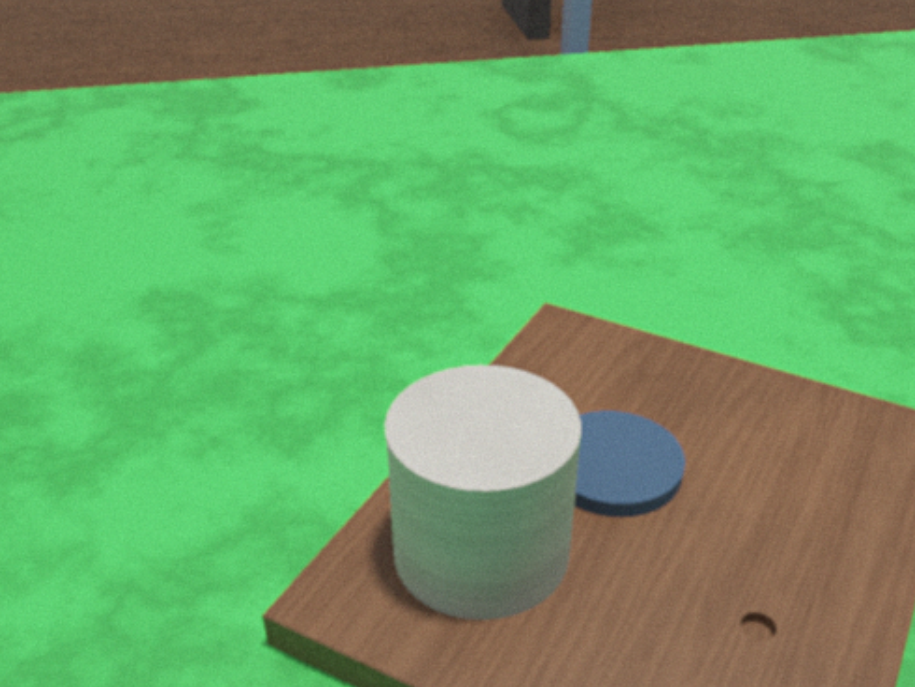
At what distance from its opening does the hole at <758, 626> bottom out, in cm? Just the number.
0.4
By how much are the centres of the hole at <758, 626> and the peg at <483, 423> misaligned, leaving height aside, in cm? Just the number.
8.4
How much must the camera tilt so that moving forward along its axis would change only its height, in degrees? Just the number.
55
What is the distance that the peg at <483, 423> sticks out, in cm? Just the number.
5.1
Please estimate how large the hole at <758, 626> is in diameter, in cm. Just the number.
1.0
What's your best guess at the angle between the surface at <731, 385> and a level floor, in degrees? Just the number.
0
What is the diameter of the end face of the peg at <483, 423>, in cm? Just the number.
5.4
